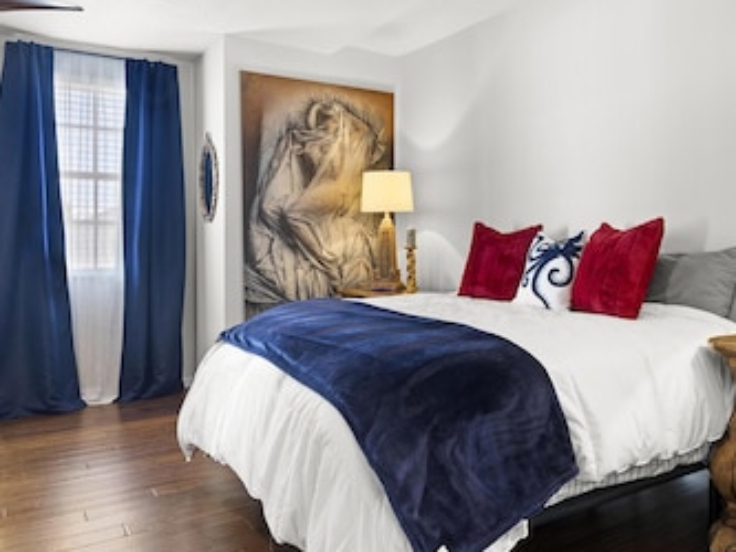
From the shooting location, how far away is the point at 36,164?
15.1ft

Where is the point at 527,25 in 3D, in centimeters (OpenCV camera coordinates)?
(99, -154, 391)

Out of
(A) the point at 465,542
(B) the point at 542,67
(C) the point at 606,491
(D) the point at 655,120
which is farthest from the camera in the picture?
(B) the point at 542,67

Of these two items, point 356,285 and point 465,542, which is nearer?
point 465,542

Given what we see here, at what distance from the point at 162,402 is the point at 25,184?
171 centimetres

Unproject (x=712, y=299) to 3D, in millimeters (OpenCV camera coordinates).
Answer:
(1477, 99, 2657)

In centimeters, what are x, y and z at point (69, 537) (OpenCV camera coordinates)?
(-111, 99, 264)

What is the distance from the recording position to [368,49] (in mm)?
4980

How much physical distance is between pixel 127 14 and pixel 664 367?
3.65 meters

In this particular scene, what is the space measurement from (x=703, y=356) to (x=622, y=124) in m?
1.51

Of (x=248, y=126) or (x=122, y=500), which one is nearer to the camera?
(x=122, y=500)

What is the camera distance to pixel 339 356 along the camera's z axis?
2.11m

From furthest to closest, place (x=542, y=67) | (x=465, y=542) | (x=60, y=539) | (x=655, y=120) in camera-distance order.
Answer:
1. (x=542, y=67)
2. (x=655, y=120)
3. (x=60, y=539)
4. (x=465, y=542)

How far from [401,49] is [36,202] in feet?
8.96

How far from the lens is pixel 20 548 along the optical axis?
2564mm

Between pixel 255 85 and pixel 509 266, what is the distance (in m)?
2.31

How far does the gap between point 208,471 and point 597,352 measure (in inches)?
81.0

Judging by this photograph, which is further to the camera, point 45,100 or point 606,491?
point 45,100

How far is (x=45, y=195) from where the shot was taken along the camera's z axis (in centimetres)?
463

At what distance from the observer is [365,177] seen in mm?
4679

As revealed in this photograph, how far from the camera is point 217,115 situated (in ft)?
15.3

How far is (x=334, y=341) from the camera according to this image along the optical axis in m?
2.27

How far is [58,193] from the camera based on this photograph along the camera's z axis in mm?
4666
